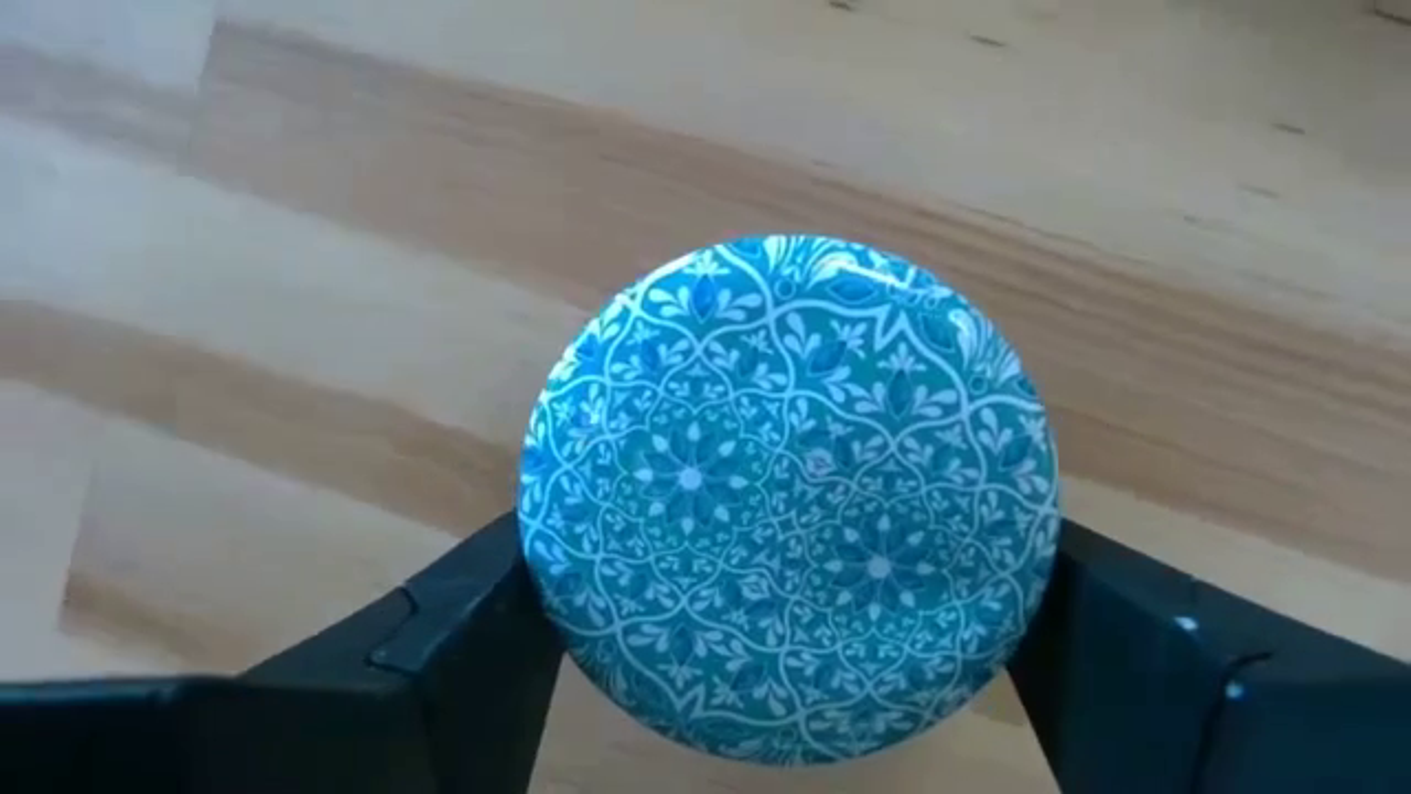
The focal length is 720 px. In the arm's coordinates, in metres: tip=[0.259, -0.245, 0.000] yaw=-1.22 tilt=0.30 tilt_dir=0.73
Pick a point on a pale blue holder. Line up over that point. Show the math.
Pale blue holder: pixel (790, 503)
Going straight down, the gripper lands at: (788, 518)
Gap right in the picture ≈ 0.001 m
Gap up in the picture ≈ 0.009 m
Picture right, in the arm's axes = (cos(yaw), sin(yaw)) = (cos(-1.22), sin(-1.22)) = (0.344, -0.939)
Picture up, in the arm's axes = (-sin(yaw), cos(yaw)) = (0.939, 0.344)
Move = gap right × picture right + gap up × picture up = 0.001 × (0.344, -0.939) + 0.009 × (0.939, 0.344) = (0.009, 0.002) m
New position = tip + move = (0.259, -0.245) + (0.009, 0.002) = (0.268, -0.243) m
Length of the move = √(0.009² + 0.002²) = 0.009 m
Lined up to begin with (within 0.02 m)? 0.009 < 0.02, so yes
